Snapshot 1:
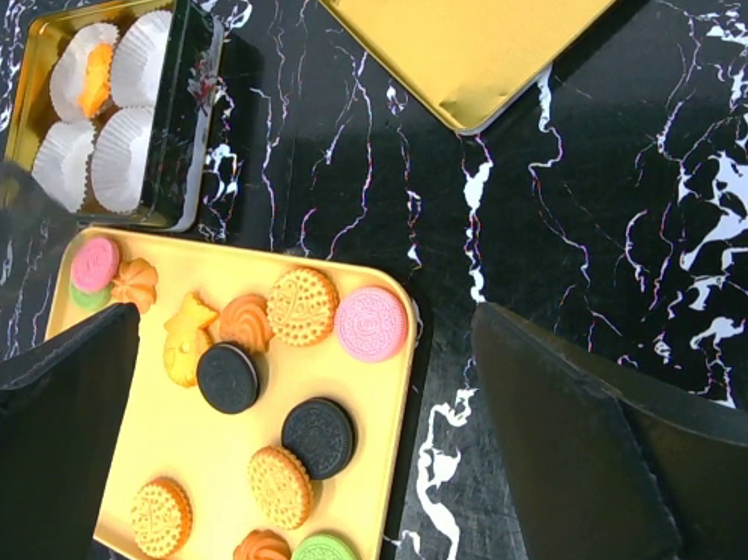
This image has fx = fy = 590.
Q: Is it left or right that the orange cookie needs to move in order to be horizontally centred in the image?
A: right
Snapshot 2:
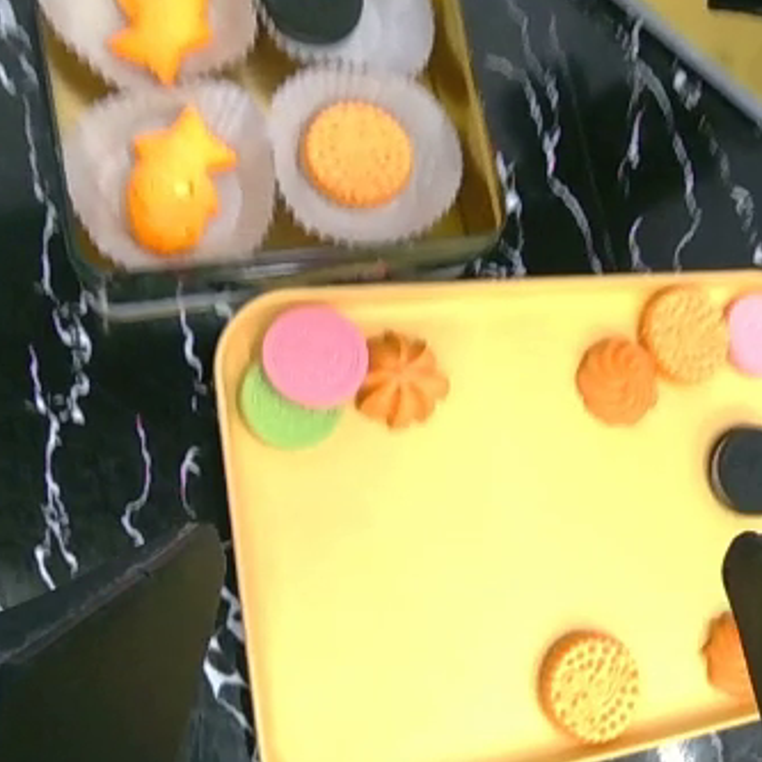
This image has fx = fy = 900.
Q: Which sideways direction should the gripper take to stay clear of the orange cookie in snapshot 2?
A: left
